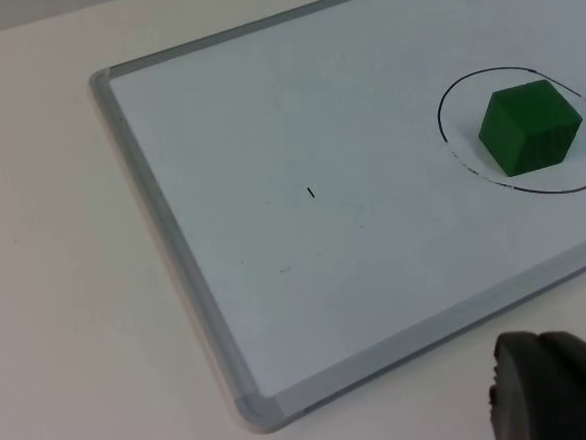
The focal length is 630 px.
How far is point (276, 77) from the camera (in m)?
0.606
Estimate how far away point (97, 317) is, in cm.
44.3
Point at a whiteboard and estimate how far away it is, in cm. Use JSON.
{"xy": [342, 224], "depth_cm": 48.6}
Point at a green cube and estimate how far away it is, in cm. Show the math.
Pixel: (530, 124)
Endpoints: (519, 86), (541, 168)
Size in pixels = √((541 − 519)² + (168 − 86)²) = 85 px
Actual size ≈ 6.7 cm
Distance = focal length × actual size / size in pixels = 630 × 6.7 / 85 = 49.7 cm
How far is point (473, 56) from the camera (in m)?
0.612
